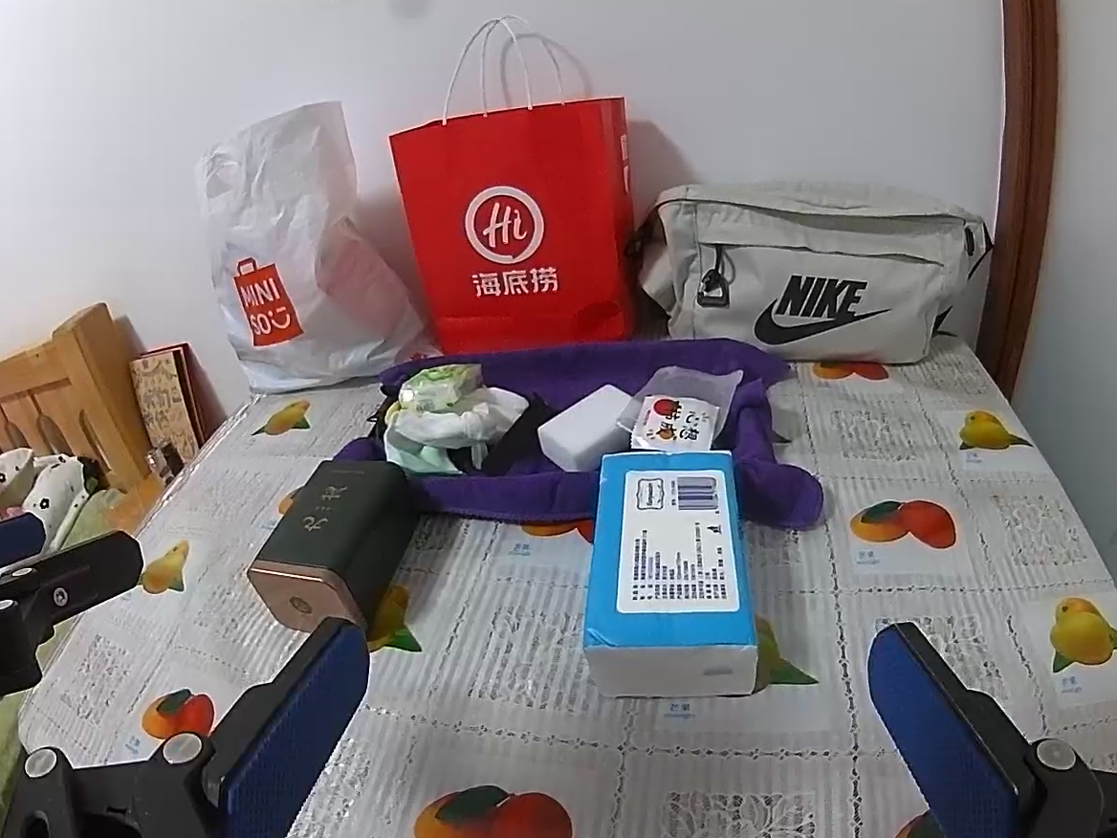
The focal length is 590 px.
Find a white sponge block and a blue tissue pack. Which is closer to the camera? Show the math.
White sponge block: at (583, 431), depth ~ 47.0 cm
Blue tissue pack: at (668, 591), depth ~ 30.7 cm
Depths: 30.7 < 47.0
Closer to the camera: blue tissue pack
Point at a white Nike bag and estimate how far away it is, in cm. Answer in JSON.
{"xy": [806, 272], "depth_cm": 54.8}
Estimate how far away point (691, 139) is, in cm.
61.4
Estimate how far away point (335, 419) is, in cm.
59.1
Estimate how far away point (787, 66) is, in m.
0.549
